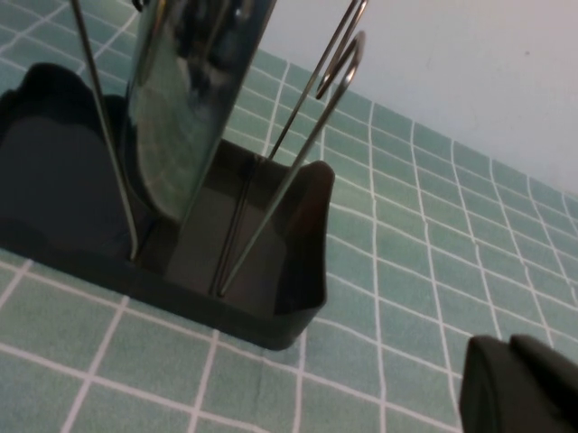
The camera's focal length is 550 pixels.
depth at the spot at pixel (62, 280)	27.1 centimeters
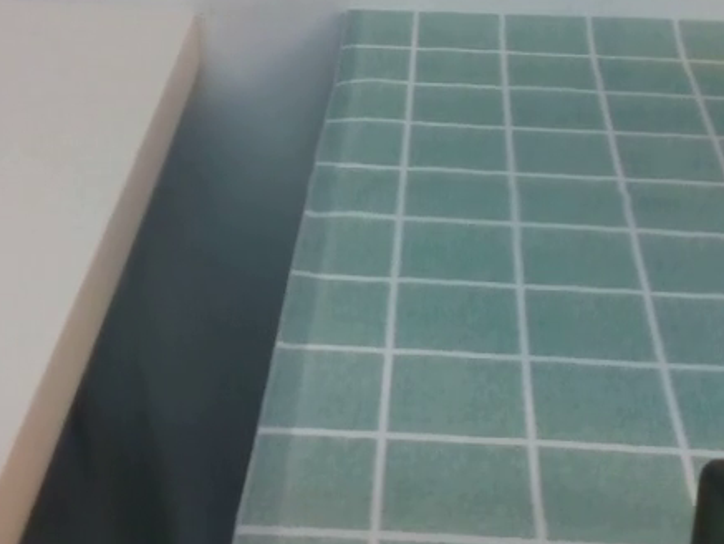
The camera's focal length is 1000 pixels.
depth at the spot at pixel (290, 60)	65.9 centimeters
